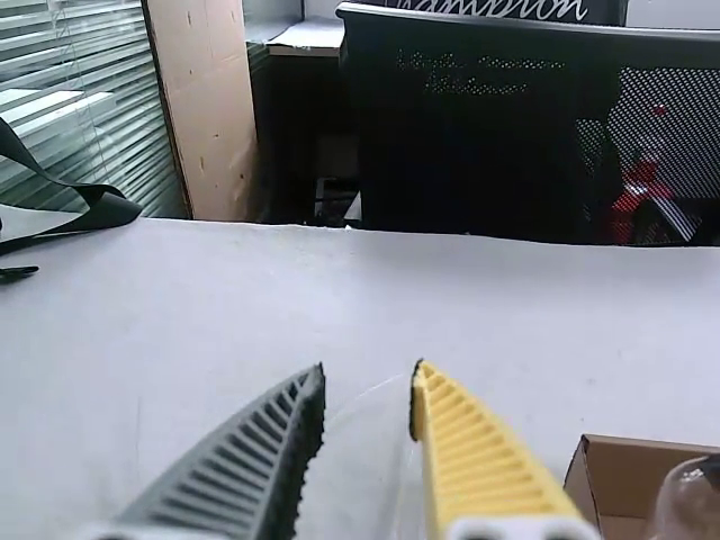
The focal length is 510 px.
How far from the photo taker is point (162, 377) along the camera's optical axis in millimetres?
338

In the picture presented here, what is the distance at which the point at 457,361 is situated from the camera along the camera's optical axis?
13.73 inches

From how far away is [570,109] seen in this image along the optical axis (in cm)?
46.3

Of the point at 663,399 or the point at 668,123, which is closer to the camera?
the point at 663,399

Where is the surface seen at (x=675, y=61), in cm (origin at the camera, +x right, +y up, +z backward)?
(24.8, 16.5, -40.0)

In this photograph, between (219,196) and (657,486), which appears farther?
(219,196)

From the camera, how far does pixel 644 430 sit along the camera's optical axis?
0.30 m

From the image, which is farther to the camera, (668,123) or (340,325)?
(668,123)

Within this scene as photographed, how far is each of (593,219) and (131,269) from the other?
1.566 feet

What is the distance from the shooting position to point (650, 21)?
207.5 cm

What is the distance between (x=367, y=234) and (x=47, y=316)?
280 millimetres

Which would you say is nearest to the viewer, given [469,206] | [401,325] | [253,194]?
[401,325]

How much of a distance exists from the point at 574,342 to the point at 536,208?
0.23m

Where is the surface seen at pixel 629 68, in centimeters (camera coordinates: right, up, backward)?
(21.8, 16.6, -41.6)

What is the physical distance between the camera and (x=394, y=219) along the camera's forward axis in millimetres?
637

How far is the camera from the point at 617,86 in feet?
1.43

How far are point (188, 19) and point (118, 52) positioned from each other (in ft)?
0.76

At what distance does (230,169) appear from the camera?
4.425 feet

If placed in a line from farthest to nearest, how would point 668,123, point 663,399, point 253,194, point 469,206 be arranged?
point 253,194 > point 469,206 > point 668,123 > point 663,399

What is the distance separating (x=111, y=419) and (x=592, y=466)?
27.1 cm

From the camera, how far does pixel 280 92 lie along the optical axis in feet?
5.85

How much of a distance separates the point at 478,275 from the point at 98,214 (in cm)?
37.3

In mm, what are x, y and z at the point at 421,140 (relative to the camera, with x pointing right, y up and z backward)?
(63, 139, -538)
